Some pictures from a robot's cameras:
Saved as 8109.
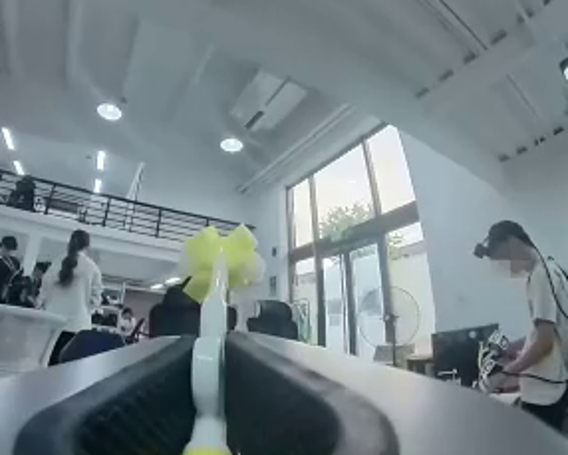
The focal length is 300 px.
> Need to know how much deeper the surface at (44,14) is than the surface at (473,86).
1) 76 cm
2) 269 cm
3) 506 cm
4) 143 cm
4)
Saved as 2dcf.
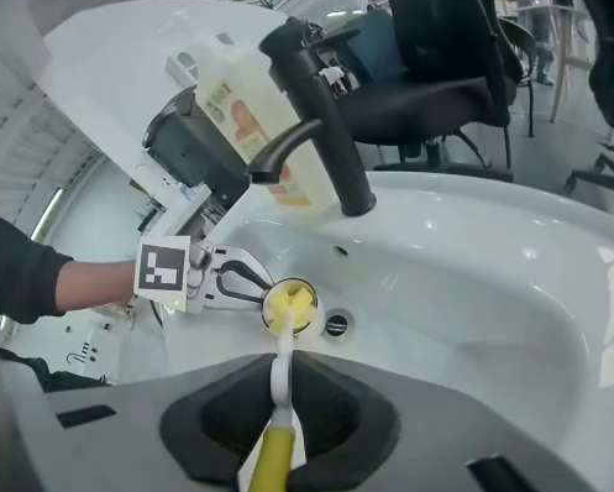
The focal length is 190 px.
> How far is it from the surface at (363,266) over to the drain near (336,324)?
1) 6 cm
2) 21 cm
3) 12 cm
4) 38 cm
3)
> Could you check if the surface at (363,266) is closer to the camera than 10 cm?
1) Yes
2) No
2)
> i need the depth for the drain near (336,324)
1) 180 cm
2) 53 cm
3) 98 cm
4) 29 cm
4)
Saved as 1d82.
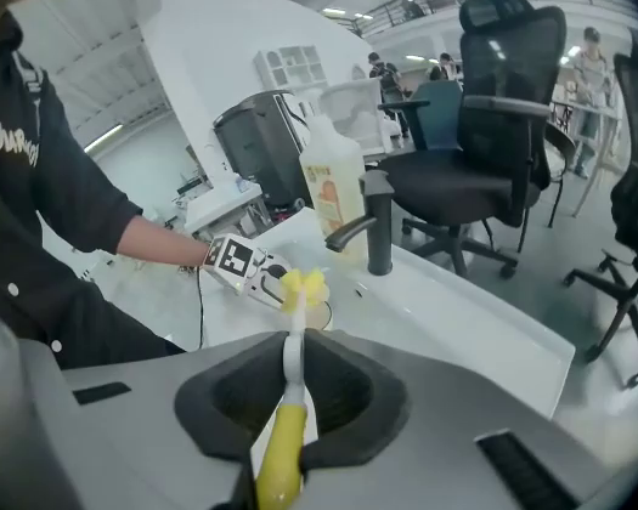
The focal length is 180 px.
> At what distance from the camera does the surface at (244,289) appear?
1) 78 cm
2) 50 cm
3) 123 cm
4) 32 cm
4)
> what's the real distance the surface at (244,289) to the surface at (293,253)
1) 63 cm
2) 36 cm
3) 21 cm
3)
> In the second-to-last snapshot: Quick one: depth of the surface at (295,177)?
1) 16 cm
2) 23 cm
2)
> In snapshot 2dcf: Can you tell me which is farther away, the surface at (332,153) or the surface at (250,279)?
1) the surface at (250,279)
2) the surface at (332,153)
1)
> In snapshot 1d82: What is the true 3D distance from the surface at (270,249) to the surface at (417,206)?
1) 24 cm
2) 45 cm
2)
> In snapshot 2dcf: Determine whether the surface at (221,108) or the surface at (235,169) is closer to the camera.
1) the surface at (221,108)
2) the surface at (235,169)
1)
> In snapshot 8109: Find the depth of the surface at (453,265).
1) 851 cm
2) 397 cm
2)
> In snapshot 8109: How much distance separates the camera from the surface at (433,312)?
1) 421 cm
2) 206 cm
1)
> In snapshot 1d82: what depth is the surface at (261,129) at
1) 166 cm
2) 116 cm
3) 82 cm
2)
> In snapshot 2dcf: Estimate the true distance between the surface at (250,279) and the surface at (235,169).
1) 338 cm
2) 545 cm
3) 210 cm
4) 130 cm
4)
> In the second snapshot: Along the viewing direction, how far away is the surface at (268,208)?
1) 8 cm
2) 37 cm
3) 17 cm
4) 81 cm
2)
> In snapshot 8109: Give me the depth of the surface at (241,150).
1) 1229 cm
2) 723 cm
2)
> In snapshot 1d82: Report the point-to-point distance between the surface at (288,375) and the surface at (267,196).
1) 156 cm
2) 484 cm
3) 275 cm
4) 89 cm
1)
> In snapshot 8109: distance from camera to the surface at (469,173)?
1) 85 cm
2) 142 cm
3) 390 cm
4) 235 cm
3)
